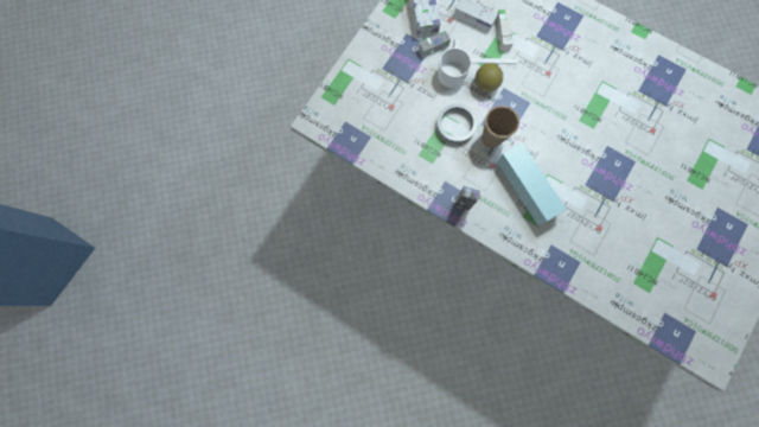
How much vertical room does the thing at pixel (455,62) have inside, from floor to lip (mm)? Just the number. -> 53
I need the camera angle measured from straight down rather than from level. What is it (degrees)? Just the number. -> 12
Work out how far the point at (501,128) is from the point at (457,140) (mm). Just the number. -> 107
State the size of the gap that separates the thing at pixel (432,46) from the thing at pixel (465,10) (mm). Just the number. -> 62
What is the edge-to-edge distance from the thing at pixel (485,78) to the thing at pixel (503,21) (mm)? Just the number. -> 64
